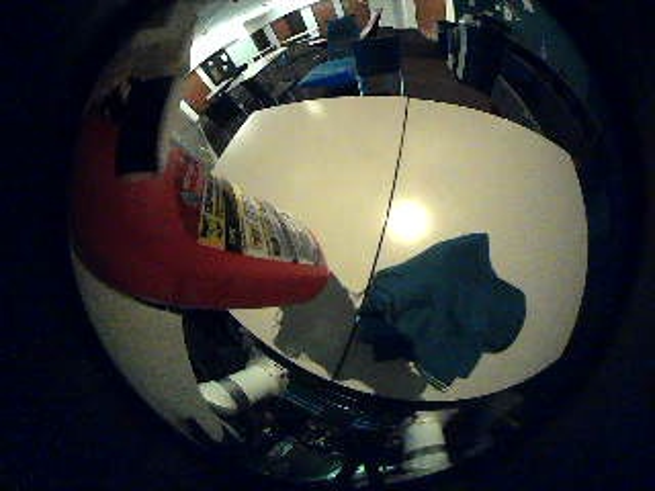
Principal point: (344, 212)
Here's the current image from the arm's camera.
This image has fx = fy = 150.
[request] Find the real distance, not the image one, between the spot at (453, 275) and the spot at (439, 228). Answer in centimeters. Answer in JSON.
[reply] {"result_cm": 11.0}
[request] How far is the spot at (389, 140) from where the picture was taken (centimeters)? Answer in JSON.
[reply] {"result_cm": 39.1}
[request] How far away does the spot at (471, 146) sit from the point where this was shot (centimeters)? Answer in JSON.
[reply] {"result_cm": 33.1}
